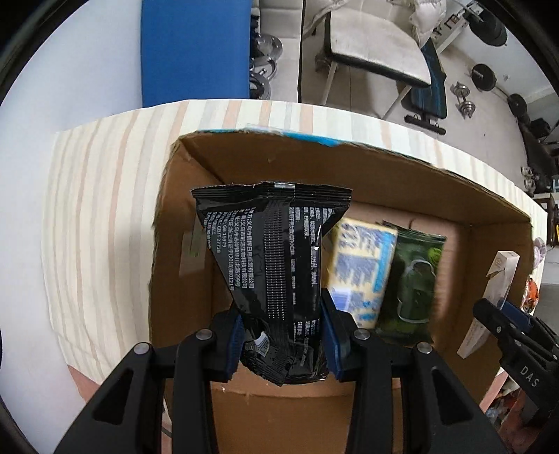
Q1. The spot at pixel x=300, y=227 and the spot at pixel x=190, y=293: which is further from the camera?
A1. The spot at pixel x=190, y=293 is deeper.

Q2. Measure how much further back the spot at pixel x=373, y=87 is relative to the spot at pixel x=421, y=178.
A2. 0.735 metres.

Q3. Checking: how far is the spot at pixel x=294, y=78 from my camera right now?
A3. Somewhere near 0.450 metres.

Q4. How far is it from the spot at pixel x=190, y=293 over to the spot at pixel x=421, y=178?
A4. About 0.169 metres apart.

Q5. Figure out the depth difference between the spot at pixel x=393, y=263 and the closer spot at pixel x=283, y=348
A5. Around 0.071 metres deeper.

